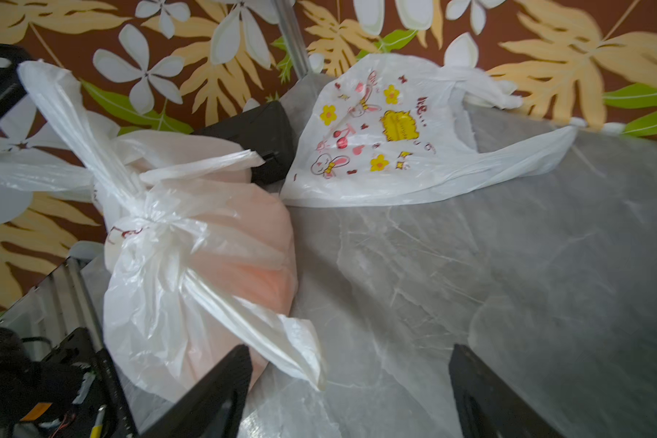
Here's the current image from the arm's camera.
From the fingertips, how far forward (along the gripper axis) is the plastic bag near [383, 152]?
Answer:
406 mm
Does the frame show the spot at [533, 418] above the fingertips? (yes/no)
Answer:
no
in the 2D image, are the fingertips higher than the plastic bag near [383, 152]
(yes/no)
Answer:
no
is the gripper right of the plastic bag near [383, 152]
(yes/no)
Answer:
no
